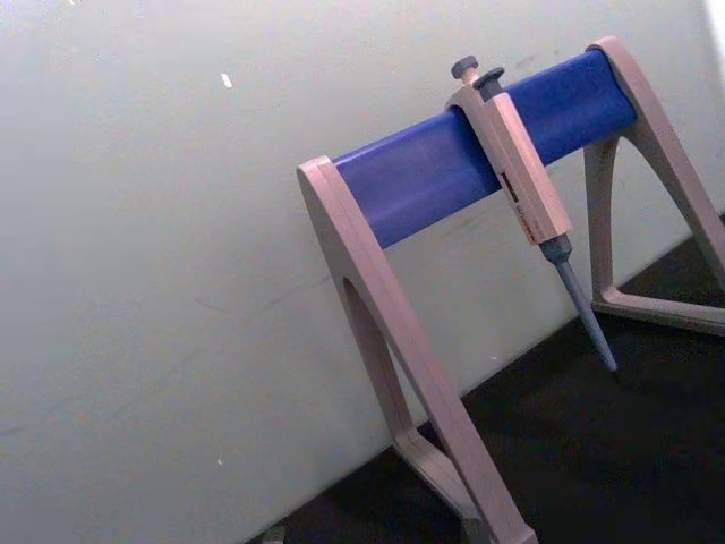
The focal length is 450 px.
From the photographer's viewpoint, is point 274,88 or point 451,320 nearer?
point 274,88

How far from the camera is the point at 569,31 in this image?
43.7cm

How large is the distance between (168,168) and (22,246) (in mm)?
117

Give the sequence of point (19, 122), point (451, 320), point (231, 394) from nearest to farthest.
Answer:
1. point (19, 122)
2. point (231, 394)
3. point (451, 320)

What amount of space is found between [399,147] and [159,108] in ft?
0.715

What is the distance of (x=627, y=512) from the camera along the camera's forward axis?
22.0cm

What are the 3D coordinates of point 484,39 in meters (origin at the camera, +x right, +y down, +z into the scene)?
(0.111, -0.209, 0.409)

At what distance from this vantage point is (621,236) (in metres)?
0.489

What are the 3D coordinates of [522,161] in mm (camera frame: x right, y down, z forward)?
(76, -50, 213)

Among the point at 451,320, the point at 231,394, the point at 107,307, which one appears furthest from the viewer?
the point at 451,320

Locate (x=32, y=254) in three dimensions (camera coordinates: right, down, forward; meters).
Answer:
(-0.243, -0.008, 0.324)

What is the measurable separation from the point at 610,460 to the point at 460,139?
194 mm

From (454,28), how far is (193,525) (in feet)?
1.660

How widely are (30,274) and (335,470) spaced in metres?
0.314

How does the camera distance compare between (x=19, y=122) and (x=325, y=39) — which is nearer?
(x=19, y=122)

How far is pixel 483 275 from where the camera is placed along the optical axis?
450 mm

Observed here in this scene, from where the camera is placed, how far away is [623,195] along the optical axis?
18.97 inches

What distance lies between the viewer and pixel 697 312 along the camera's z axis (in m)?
0.317

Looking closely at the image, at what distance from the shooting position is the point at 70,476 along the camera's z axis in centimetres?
36.1

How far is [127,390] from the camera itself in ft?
1.193

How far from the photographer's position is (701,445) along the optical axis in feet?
0.770

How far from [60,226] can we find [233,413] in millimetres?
206
